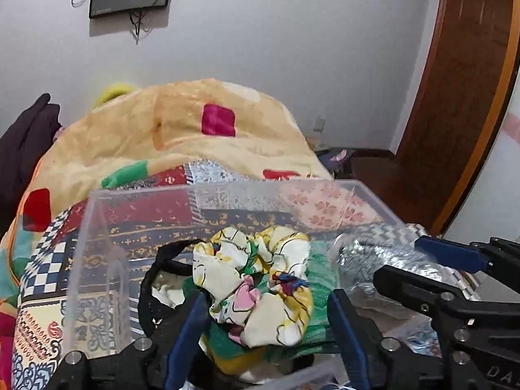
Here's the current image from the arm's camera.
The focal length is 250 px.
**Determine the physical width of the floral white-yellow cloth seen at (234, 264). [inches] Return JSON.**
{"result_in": 2.1}

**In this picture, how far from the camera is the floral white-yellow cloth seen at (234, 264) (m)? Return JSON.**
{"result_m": 0.143}

